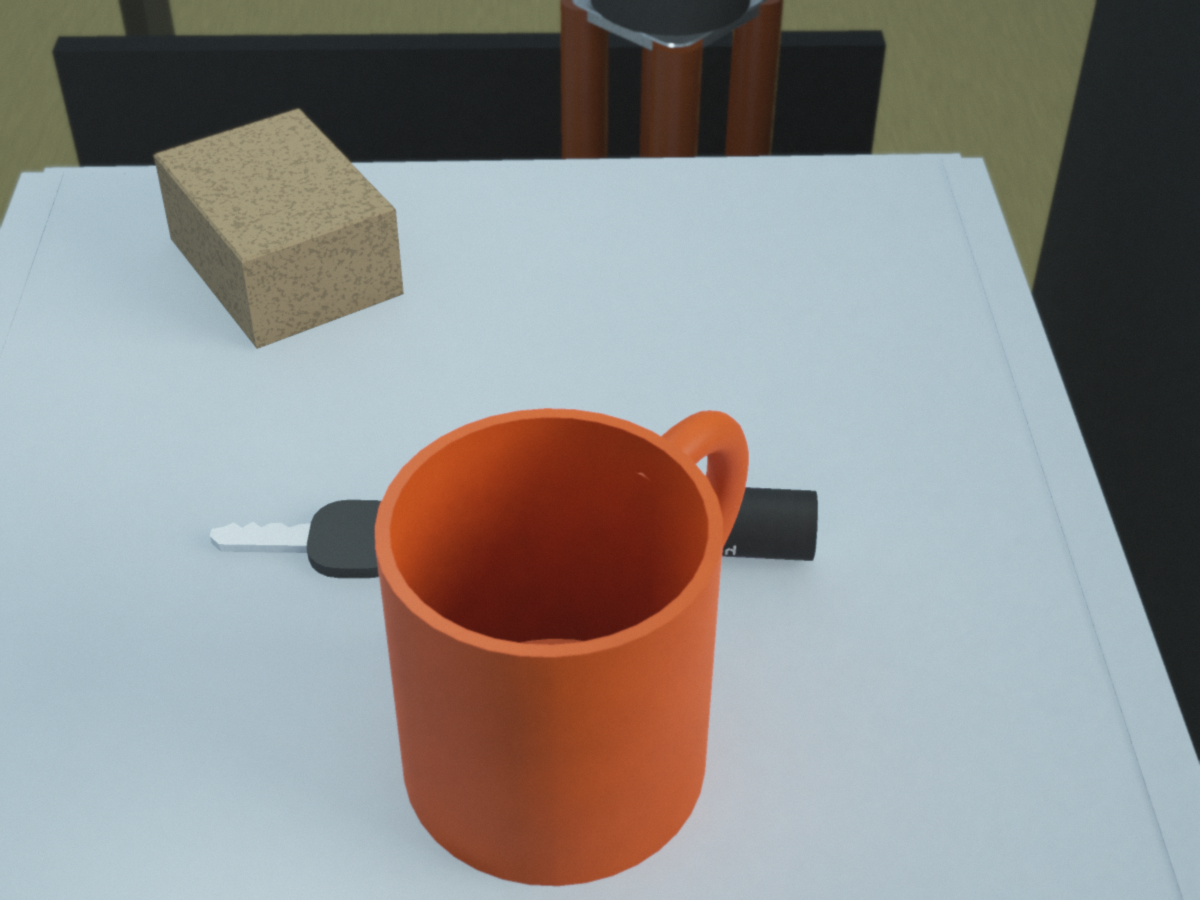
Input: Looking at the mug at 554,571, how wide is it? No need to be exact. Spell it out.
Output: seven centimetres
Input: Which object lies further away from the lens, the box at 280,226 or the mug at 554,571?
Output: the box
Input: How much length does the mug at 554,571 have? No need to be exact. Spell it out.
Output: ten centimetres
